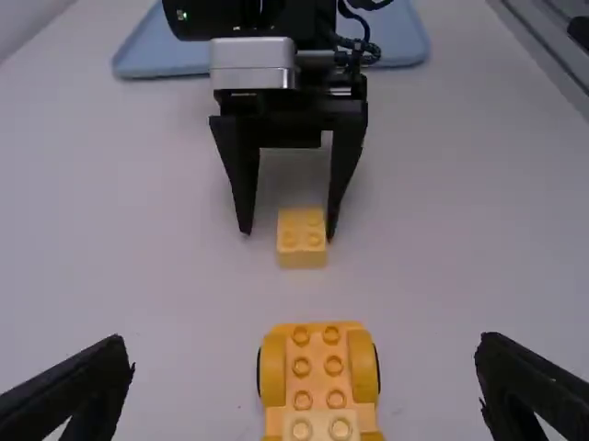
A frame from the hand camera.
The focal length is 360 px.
point-to-point distance the block at pixel (301, 243)–the yellow lego car at pixel (317, 367):
3.2in
the yellow lego car camera distance:
7.0in
the block at pixel (301, 243) width, estimated:
1.2in
